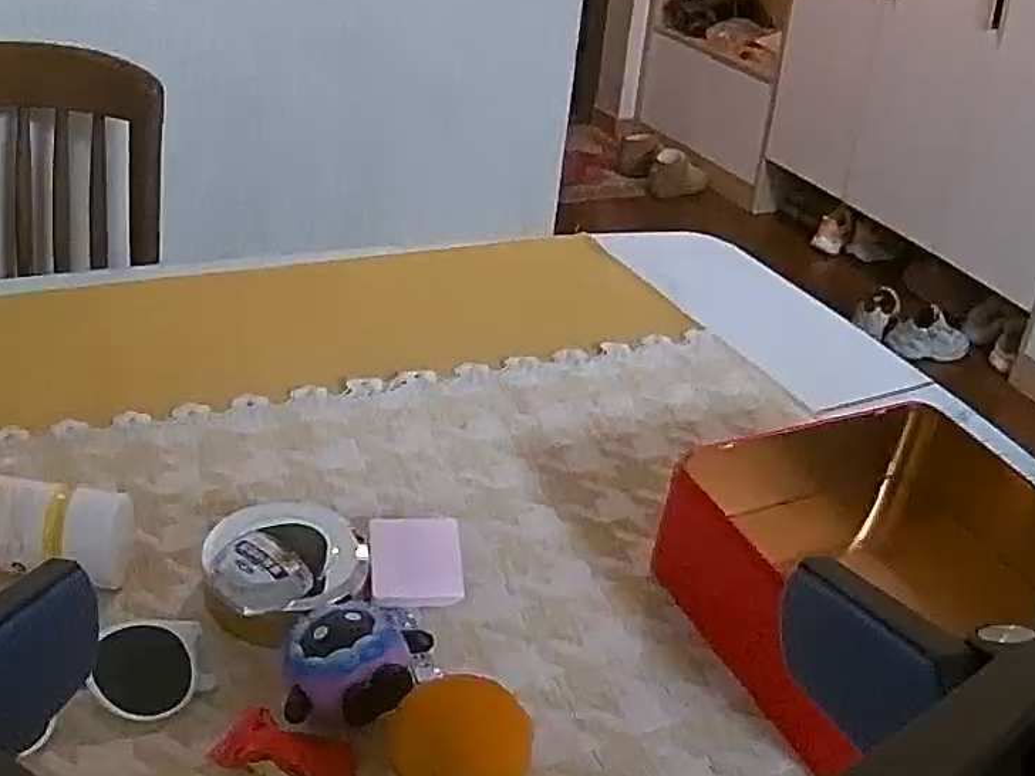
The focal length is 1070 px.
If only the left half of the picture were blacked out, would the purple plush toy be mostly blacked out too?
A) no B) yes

B

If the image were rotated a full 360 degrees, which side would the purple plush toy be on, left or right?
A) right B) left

B

